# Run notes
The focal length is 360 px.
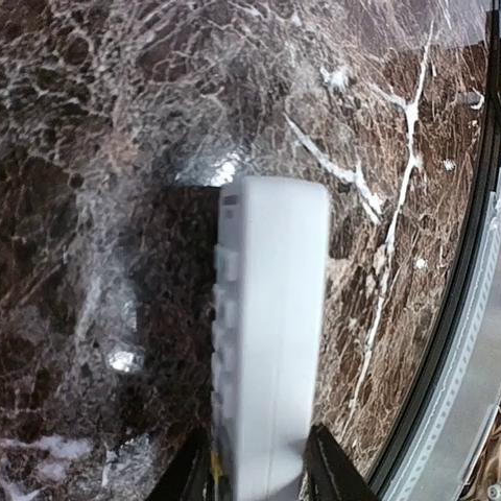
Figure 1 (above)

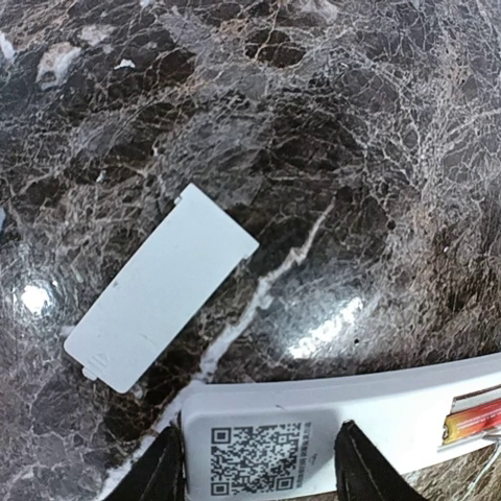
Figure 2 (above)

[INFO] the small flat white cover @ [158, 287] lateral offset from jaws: 3 cm left
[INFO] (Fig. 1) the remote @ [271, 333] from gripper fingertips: 4 cm
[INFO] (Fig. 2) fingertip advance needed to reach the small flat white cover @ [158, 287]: 2 cm
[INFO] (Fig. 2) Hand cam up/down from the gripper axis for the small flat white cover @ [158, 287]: up
